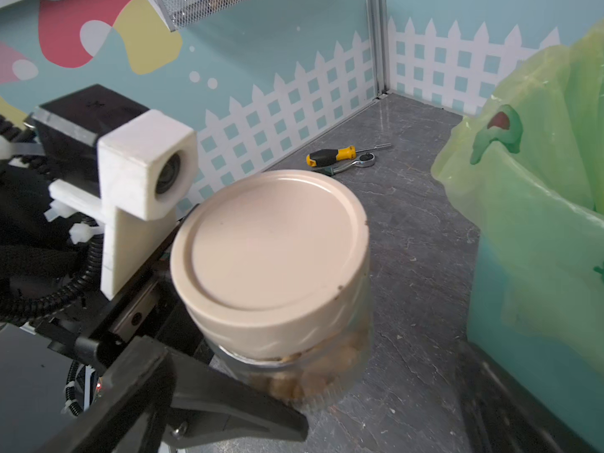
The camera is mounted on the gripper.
(1) What does the beige lid near x=270, y=251 measure across in inches? Just the number.
Solution: 2.8
(2) which one is more distant the beige lid near x=270, y=251 or the screwdriver near x=323, y=157
Solution: screwdriver
(3) What's the depth of the green bag near x=578, y=169 in this frame in inches? Just the number.
Solution: 7.4
